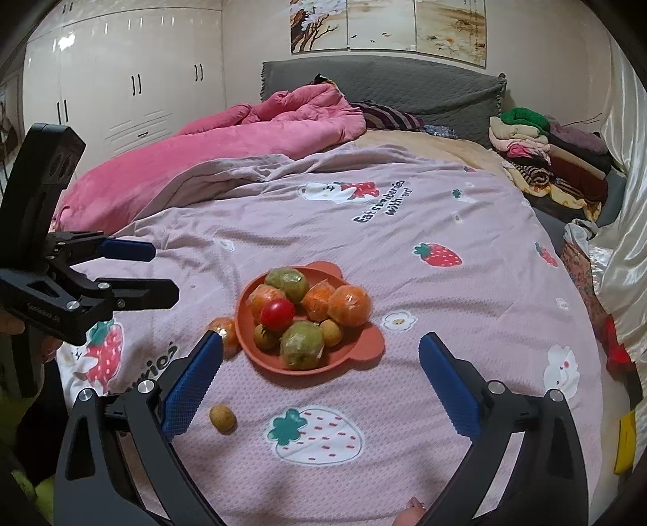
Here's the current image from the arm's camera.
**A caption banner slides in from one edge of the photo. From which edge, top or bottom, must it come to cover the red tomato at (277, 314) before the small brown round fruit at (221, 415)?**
top

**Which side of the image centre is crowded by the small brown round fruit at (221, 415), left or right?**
left

